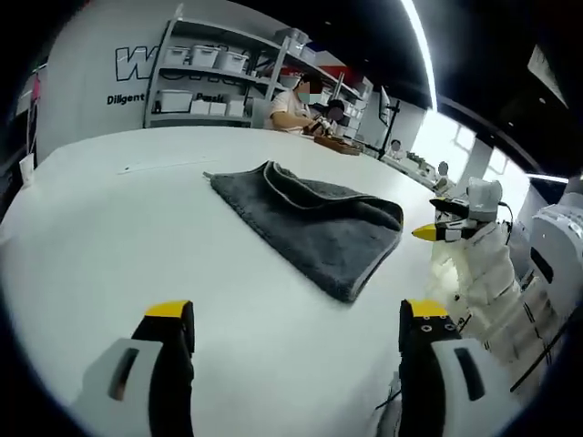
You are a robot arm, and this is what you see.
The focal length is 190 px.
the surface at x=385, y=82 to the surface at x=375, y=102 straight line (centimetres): 76.7
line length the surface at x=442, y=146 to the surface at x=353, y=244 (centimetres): 600.8
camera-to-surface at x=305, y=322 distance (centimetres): 17.9
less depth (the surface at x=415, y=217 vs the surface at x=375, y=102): surface at x=415, y=217
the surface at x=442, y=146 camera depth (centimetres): 409.8
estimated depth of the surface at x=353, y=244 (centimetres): 30.4
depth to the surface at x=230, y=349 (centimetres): 13.3
